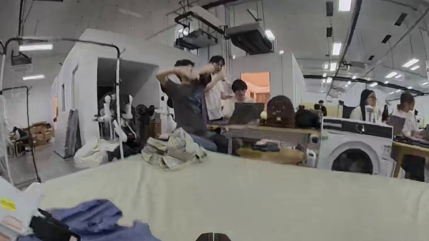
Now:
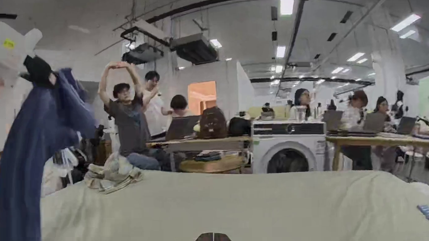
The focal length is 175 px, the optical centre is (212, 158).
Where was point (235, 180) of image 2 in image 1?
[310, 173]
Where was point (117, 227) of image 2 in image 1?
[190, 211]
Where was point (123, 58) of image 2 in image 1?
[177, 43]
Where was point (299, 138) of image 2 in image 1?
[367, 139]
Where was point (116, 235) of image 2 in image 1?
[191, 221]
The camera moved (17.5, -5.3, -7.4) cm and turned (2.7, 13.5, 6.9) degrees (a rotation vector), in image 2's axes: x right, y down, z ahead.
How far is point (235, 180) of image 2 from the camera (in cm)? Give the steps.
Match in image 1: (310, 173)
Lens distortion: too large to triangulate
Depth: about 94.7 cm
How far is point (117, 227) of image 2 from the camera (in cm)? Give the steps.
Match in image 1: (190, 211)
Lens distortion: too large to triangulate
Depth: about 52.0 cm
